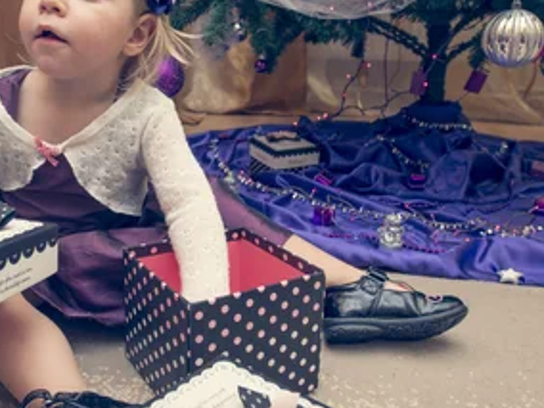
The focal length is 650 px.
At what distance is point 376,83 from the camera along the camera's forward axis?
265 centimetres

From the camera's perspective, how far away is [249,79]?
2.61 metres

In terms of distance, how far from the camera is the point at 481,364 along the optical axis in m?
0.94

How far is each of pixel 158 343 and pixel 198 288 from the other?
0.08 m

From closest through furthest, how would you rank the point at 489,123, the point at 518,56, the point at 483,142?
the point at 518,56 < the point at 483,142 < the point at 489,123

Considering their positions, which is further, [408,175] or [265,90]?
[265,90]

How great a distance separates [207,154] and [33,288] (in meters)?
0.97

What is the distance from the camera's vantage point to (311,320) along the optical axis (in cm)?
81

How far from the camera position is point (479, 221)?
1.42m

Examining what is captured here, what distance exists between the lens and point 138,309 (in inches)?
32.6

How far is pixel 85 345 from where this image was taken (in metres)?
0.93

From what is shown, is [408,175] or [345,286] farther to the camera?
[408,175]

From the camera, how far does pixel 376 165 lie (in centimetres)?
163

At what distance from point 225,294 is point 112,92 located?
344 millimetres

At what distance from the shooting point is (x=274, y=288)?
0.76 meters

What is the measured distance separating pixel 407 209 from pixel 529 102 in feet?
4.44

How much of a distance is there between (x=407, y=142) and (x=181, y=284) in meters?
0.95

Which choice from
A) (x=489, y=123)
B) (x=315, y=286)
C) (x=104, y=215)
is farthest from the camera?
(x=489, y=123)

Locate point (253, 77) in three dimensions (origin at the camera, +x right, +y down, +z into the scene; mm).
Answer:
(-77, -515, 2623)

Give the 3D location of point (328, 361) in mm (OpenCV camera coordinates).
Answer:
(76, 217, 929)

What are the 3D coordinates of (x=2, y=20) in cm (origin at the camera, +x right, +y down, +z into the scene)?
(-75, -51, 174)

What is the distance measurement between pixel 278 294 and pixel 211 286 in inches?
3.6
